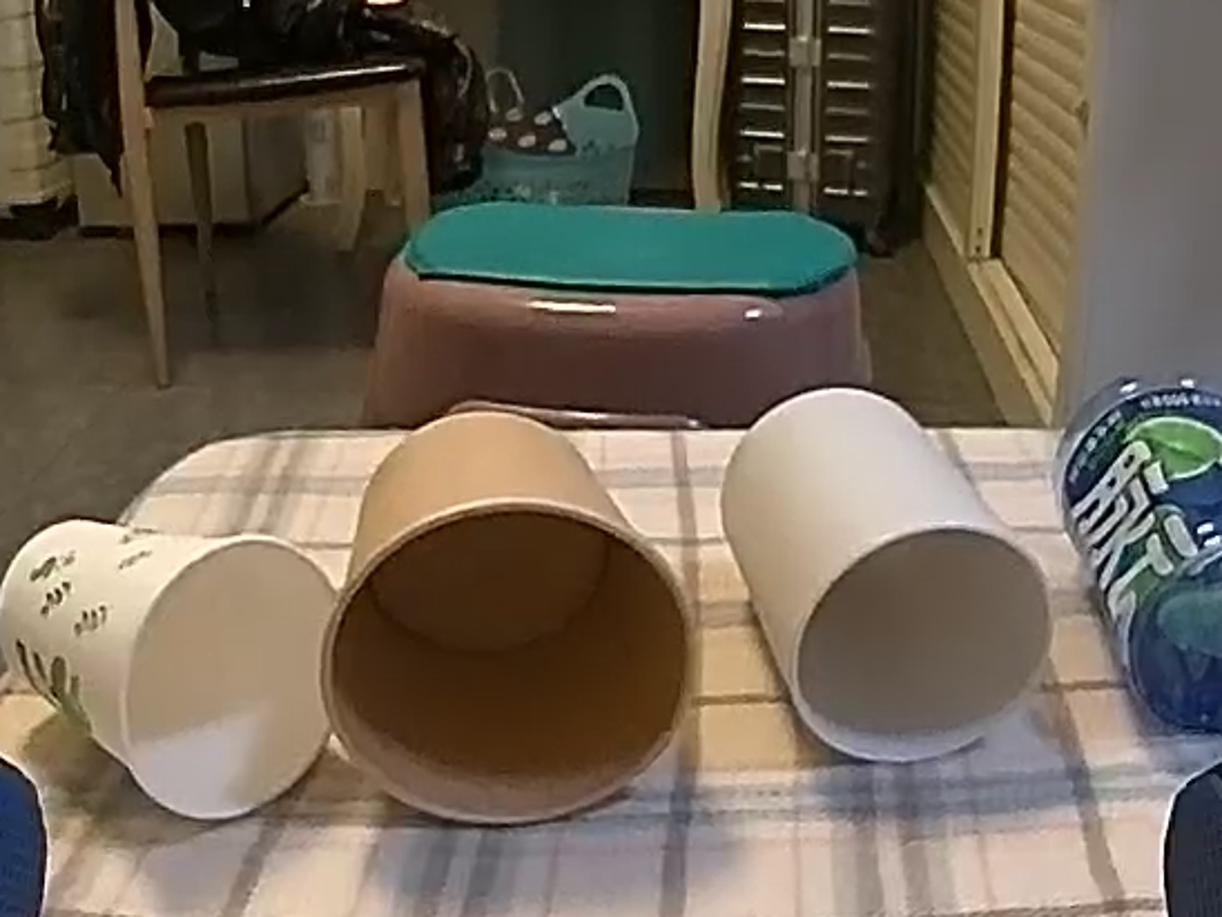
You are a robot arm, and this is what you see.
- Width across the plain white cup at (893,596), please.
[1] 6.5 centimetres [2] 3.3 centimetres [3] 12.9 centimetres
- 1
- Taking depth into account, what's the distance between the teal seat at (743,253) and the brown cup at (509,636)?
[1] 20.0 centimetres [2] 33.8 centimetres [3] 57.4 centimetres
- 3
